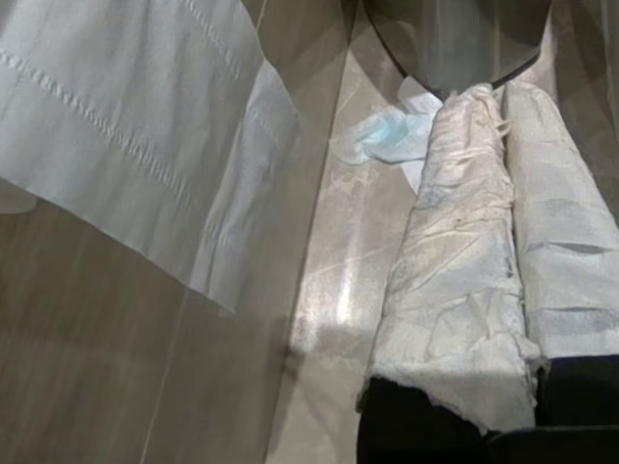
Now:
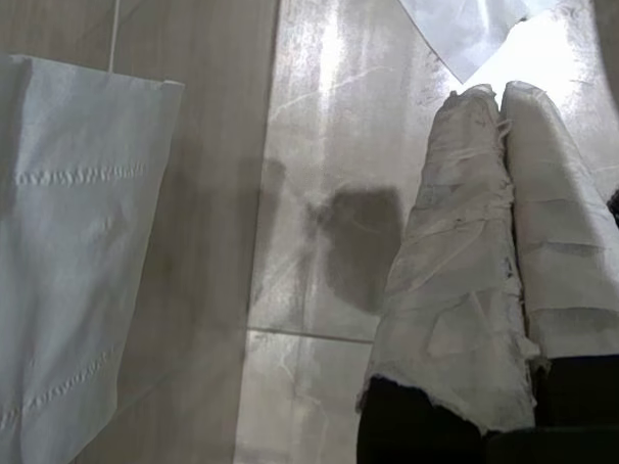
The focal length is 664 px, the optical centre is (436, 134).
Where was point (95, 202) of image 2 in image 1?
[267, 150]
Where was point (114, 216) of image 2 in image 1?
[270, 167]
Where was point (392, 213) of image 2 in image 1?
hidden
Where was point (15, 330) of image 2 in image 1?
[232, 186]
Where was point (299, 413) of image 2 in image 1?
out of view
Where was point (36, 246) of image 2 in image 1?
[247, 149]
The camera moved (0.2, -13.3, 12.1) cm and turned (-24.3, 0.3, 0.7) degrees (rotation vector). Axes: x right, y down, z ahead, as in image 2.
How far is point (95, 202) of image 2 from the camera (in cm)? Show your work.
Same point in image 1: (267, 150)
Lens distortion: small
Corrected for the turn = (267, 150) rotated by (24.3, -0.3, -0.7) degrees = (247, -145)
Parallax in y = -145 − 202 = -347 px
Pixels from centre = -145 − 134 = -279 px
Depth = (focal length × move down − pixels from centre × move ahead) / parallax = (664 × (-13.3) − (-279) × 12.1) / (-347) = (-8831.2 − (-3375.9)) / (-347) = -5455.3 / (-347) = 15.7 cm
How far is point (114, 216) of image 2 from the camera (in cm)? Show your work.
Same point in image 1: (270, 167)
Lens distortion: small
Corrected for the turn = (270, 167) rotated by (24.3, -0.3, -0.7) degrees = (253, -125)
Parallax in y = -125 − 216 = -341 px
Pixels from centre = -125 − 134 = -259 px
Depth = (focal length × move down − pixels from centre × move ahead) / parallax = (664 × (-13.3) − (-259) × 12.1) / (-341) = (-8831.2 − (-3133.9)) / (-341) = -5697.3 / (-341) = 16.7 cm
